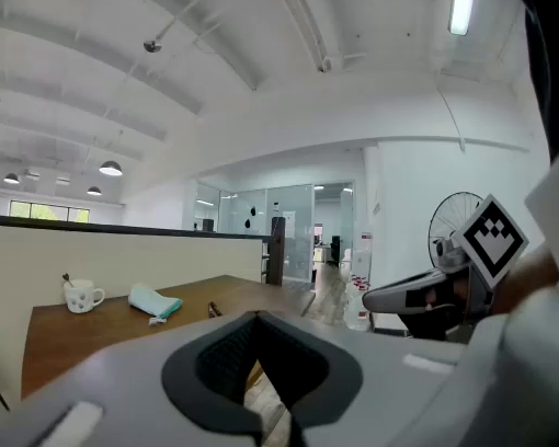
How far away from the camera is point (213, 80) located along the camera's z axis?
2282 millimetres

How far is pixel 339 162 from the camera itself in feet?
12.235

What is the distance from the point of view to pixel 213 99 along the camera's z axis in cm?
273.0

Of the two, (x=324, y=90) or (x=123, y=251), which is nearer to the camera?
(x=123, y=251)

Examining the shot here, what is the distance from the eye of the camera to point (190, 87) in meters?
2.325

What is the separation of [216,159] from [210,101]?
1.414m

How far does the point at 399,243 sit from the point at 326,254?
2.723m

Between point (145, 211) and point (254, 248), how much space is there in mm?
4028

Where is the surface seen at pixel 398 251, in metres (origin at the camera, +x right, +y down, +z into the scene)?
(1.251, 0.277, 1.560)

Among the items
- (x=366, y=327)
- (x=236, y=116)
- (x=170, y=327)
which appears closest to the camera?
(x=170, y=327)

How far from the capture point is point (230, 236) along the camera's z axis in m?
1.115

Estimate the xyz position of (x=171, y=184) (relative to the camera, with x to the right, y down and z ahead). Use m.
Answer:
(-2.458, -0.933, 3.284)

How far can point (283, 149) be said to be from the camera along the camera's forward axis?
7.239ft

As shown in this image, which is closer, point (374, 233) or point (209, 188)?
point (374, 233)

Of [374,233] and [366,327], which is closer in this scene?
[366,327]

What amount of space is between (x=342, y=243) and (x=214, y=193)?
11.914 ft

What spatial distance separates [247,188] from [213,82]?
2.749 m

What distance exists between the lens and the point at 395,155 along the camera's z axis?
66.87 inches

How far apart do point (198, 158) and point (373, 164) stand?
3.095m

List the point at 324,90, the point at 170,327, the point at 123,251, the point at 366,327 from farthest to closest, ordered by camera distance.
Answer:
the point at 324,90
the point at 366,327
the point at 123,251
the point at 170,327

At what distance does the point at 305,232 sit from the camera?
3883 mm

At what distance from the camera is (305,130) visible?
2.107 meters

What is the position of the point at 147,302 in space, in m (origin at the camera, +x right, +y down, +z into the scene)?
(-0.424, 0.260, 0.402)
